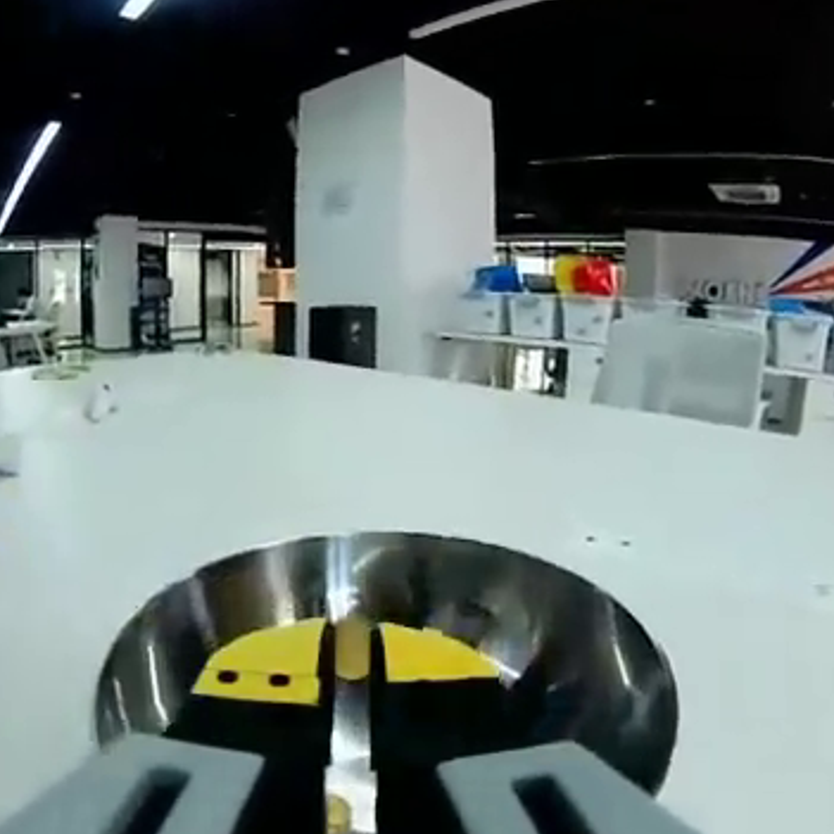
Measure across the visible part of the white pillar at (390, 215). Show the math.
Real size: about 140.8 cm
Edge pixels: (295, 215), (493, 215)
Size in the image = 493 - 295 = 198 px
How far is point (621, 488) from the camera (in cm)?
50.4
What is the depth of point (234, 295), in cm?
585.3
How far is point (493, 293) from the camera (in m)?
2.600
